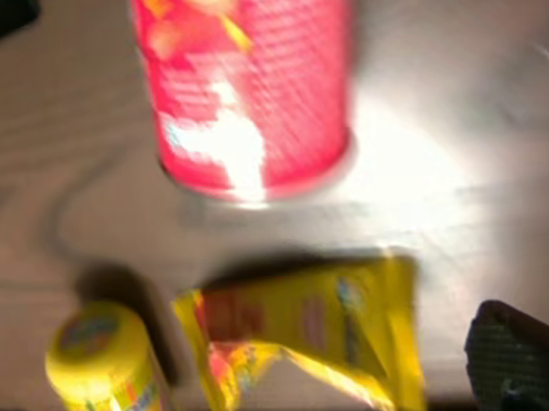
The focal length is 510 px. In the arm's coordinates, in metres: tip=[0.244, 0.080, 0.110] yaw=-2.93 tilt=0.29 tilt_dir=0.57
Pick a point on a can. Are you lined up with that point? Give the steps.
Can: pixel (241, 34)
Where the gripper would land: (277, 176)
Error right in the picture ≈ -0.011 m
Error up in the picture ≈ 0.041 m
Picture right, in the arm's axes = (cos(yaw), sin(yaw)) = (cos(-2.93), sin(-2.93)) = (-0.978, -0.210)
Picture up, in the arm's axes = (-sin(yaw), cos(yaw)) = (0.210, -0.978)
Move = error right × picture right + error up × picture up = -0.011 × (-0.978, -0.210) + 0.041 × (0.210, -0.978) = (0.019, -0.038) m
New position = tip + move = (0.244, 0.080) + (0.019, -0.038) = (0.263, 0.042) m
Length of the move = √(0.019² + (-0.038)²) = 0.042 m
Lined up (within 0.02 m)? 0.042 ≥ 0.02, so no
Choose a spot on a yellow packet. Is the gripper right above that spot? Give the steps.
Yellow packet: pixel (310, 335)
Where the gripper would land: (277, 176)
Error right in the picture ≈ 0.016 m
Error up in the picture ≈ -0.102 m
Picture right, in the arm's axes = (cos(yaw), sin(yaw)) = (cos(-2.93), sin(-2.93)) = (-0.978, -0.210)
Picture up, in the arm's axes = (-sin(yaw), cos(yaw)) = (0.210, -0.978)
Move = error right × picture right + error up × picture up = 0.016 × (-0.978, -0.210) + (-0.102) × (0.210, -0.978) = (-0.037, 0.096) m
New position = tip + move = (0.244, 0.080) + (-0.037, 0.096) = (0.207, 0.176) m
Length of the move = √((-0.037)² + 0.096²) = 0.103 m
Lined up (within 0.02 m)? 0.103 ≥ 0.02, so no
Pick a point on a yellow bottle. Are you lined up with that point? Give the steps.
Yellow bottle: pixel (109, 376)
Where the gripper would land: (277, 176)
Error right in the picture ≈ -0.081 m
Error up in the picture ≈ -0.150 m
Picture right, in the arm's axes = (cos(yaw), sin(yaw)) = (cos(-2.93), sin(-2.93)) = (-0.978, -0.210)
Picture up, in the arm's axes = (-sin(yaw), cos(yaw)) = (0.210, -0.978)
Move = error right × picture right + error up × picture up = -0.081 × (-0.978, -0.210) + (-0.150) × (0.210, -0.978) = (0.048, 0.164) m
New position = tip + move = (0.244, 0.080) + (0.048, 0.164) = (0.292, 0.244) m
Length of the move = √(0.048² + 0.164²) = 0.171 m
Lined up (within 0.02 m)? 0.171 ≥ 0.02, so no
